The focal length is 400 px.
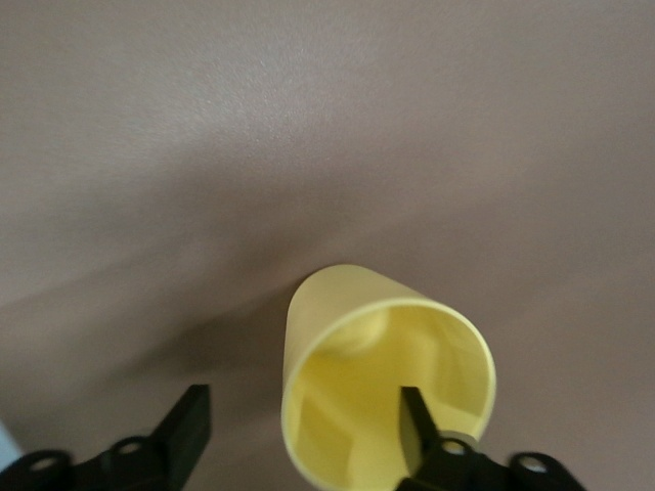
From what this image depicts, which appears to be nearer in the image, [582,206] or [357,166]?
[357,166]

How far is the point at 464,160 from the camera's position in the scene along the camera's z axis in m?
0.197

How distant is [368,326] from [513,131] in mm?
123

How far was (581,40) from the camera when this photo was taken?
19.3 cm

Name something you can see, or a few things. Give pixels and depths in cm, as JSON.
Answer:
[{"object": "cup", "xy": [349, 316], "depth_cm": 12.5}]

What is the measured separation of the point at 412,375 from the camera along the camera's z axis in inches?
7.13

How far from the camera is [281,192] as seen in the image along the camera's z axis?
0.183m

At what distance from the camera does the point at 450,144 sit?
0.194 meters

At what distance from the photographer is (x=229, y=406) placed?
206 mm

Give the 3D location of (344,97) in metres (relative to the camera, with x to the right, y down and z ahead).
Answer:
(0.006, -0.068, 0.177)

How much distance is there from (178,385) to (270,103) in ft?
0.468

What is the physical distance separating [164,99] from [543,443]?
11.84 inches

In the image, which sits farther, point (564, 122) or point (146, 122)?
point (564, 122)

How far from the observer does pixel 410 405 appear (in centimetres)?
13.7

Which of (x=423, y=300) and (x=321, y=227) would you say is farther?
(x=321, y=227)

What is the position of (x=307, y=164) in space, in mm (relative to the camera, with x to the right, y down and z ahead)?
(-11, -39, 181)

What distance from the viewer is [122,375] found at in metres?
0.189

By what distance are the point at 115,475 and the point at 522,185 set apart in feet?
0.688
